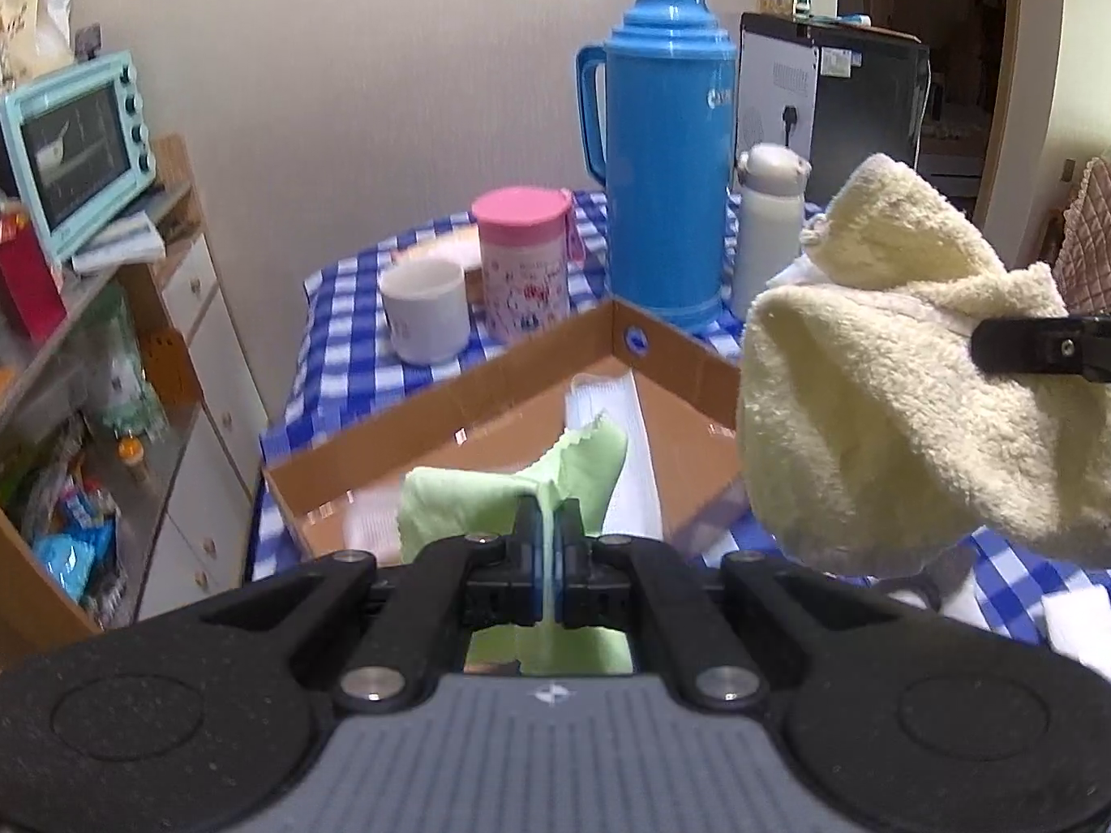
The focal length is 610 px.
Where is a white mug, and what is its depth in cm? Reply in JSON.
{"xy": [426, 311], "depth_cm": 54.3}
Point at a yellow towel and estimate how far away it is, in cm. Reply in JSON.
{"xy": [908, 407], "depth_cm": 16.3}
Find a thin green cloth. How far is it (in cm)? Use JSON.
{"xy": [486, 488], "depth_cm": 15.1}
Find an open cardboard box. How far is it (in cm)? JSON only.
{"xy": [437, 407], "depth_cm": 46.0}
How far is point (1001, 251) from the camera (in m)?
1.760
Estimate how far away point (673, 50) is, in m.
0.454
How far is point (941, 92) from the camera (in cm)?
299.4
